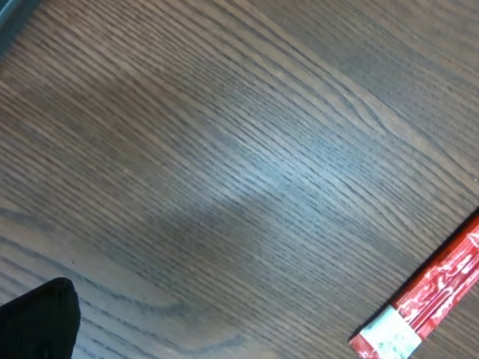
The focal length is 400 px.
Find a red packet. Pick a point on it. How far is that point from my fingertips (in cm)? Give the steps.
Where the fingertips would meet: at (281, 301), depth ≈ 9.5 cm
Red packet: at (389, 338), depth ≈ 23.7 cm
Forward = object depth - fingertip depth = 23.7 - 9.5 = 14.2 cm
Right of the fingertips ≈ 6.3 cm
Down from the fingertips ≈ 7.2 cm
Total distance = √(forward² + right² + down²) = √(14.2² + 6.3² + 7.2²) = 17.1 cm
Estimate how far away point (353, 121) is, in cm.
24.4
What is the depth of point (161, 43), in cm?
22.0
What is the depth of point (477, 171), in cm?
26.3
